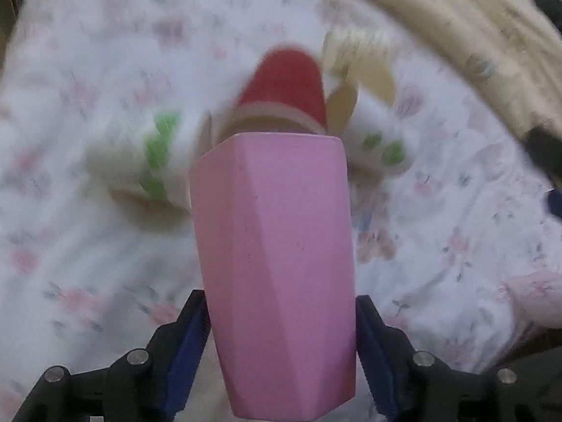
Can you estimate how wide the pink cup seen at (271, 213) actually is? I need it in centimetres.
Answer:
About 5.0 cm across.
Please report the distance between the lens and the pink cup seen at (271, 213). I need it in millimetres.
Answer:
89 mm.
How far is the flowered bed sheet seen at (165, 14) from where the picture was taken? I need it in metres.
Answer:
Roughly 0.297 m.
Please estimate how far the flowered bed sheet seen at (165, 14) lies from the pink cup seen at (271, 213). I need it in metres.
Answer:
Straight line: 0.367 m.
